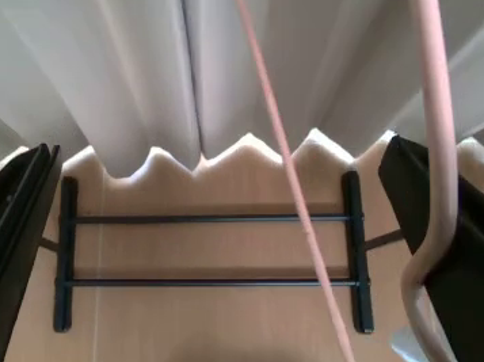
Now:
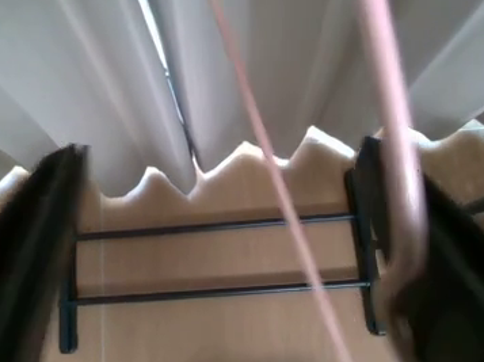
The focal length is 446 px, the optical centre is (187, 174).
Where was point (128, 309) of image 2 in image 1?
[122, 293]
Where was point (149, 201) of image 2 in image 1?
[152, 184]
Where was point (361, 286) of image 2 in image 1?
[351, 285]
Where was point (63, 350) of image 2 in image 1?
[56, 329]
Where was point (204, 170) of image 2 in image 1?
[207, 157]
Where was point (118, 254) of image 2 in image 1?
[116, 238]
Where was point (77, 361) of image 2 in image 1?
[69, 341]
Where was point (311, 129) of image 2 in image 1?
[313, 131]
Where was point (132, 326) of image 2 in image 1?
[125, 309]
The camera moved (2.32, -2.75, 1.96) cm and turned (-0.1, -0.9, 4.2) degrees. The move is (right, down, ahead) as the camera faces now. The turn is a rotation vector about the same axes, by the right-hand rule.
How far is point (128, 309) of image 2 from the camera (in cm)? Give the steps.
Match in image 1: (122, 293)
Lens distortion: small
With the camera's turn undone = (122, 293) rotated by (0.1, 0.9, -4.2) degrees = (138, 296)
Disparity in y = 296 - 309 = -13 px
Pixels from centre = 296 - 174 = 122 px
Depth = (focal length * move down - pixels from centre * move ahead) / disparity = (446 * (-2.75) - 122 * 1.96) / (-13) = (-1226.5 - 239.12) / (-13) = -1465.62 / (-13) = 112.7 cm
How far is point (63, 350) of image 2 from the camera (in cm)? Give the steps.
Match in image 1: (56, 329)
Lens distortion: small
With the camera's turn undone = (56, 329) rotated by (0.1, 0.9, -4.2) degrees = (75, 336)
Disparity in y = 336 - 350 = -14 px
Pixels from centre = 336 - 174 = 162 px
Depth = (focal length * move down - pixels from centre * move ahead) / disparity = (446 * (-2.75) - 162 * 1.96) / (-14) = (-1226.5 - 317.52) / (-14) = -1544.02 / (-14) = 110.3 cm
